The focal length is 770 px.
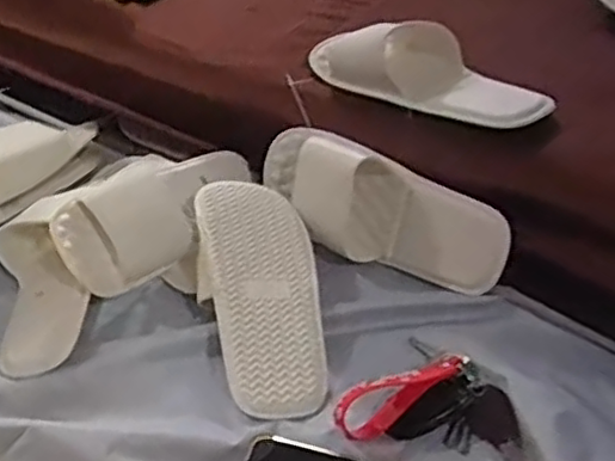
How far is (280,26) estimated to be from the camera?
0.860 meters

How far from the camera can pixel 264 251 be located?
0.662m

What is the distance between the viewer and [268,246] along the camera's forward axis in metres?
0.666

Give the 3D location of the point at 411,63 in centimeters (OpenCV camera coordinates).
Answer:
(9.7, -15.8, 74.0)

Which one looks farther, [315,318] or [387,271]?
[387,271]

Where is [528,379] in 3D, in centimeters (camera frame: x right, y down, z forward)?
(16.3, 11.0, 58.9)

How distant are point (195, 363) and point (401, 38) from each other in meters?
0.358

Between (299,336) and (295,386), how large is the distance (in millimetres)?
42

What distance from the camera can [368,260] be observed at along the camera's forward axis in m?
0.710

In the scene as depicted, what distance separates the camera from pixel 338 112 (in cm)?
71.7

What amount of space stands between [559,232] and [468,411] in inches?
6.45

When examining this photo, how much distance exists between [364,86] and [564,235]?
0.768 ft

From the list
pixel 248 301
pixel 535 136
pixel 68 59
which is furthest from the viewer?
pixel 68 59

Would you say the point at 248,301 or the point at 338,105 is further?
the point at 338,105

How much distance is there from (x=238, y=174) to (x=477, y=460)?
370 mm

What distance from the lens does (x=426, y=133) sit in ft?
2.262

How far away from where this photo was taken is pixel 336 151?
0.698 metres

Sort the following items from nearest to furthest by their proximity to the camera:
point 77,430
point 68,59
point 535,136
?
point 77,430 < point 535,136 < point 68,59

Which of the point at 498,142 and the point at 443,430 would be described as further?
the point at 498,142

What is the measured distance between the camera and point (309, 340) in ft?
2.001

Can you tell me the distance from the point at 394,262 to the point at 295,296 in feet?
0.371

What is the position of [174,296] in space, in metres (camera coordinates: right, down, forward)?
(-0.119, 0.059, 0.679)

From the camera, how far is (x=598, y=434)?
0.553 metres
